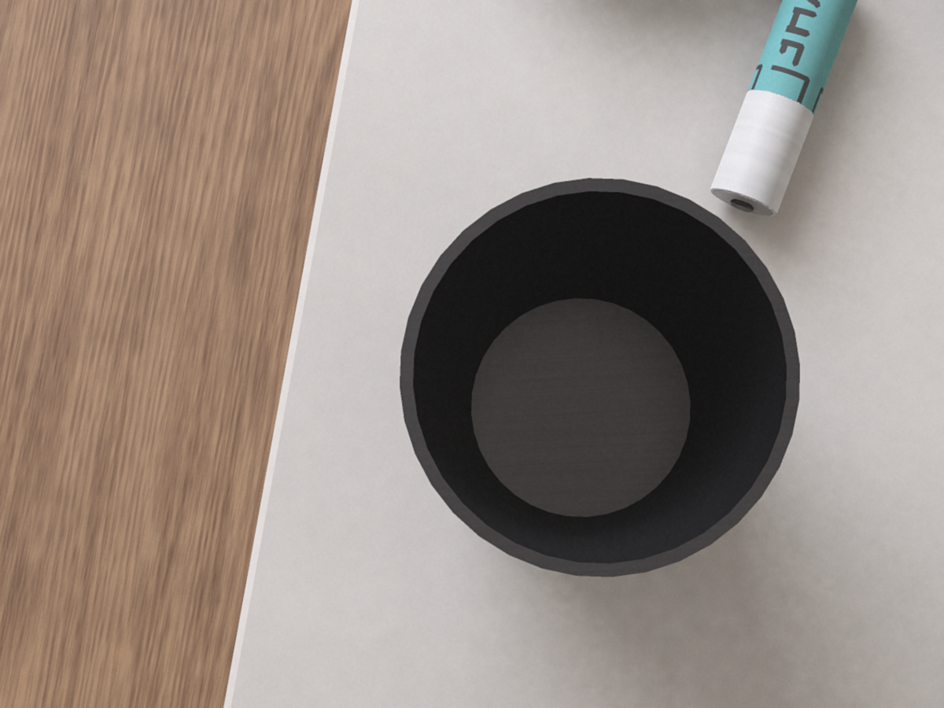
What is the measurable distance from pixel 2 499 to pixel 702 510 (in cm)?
102.6

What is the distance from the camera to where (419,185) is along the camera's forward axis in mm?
640

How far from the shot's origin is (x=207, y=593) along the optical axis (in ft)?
4.991

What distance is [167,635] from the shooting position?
1519mm

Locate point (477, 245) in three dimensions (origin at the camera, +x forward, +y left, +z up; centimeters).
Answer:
(55.3, -0.1, 2.5)

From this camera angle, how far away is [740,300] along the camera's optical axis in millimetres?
564

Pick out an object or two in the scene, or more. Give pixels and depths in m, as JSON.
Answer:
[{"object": "battery", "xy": [781, 104], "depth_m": 0.624}]

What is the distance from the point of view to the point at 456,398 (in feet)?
1.987

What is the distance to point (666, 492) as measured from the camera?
0.613 m

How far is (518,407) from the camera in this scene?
0.630 metres

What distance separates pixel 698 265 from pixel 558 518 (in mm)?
84

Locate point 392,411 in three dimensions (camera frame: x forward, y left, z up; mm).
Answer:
(634, 21, -15)

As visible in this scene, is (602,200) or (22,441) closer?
(602,200)

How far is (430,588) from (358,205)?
101 millimetres

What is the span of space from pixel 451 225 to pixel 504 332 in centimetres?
3.2

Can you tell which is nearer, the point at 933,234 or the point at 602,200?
the point at 602,200

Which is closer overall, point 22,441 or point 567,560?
point 567,560

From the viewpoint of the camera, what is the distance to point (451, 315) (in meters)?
0.574
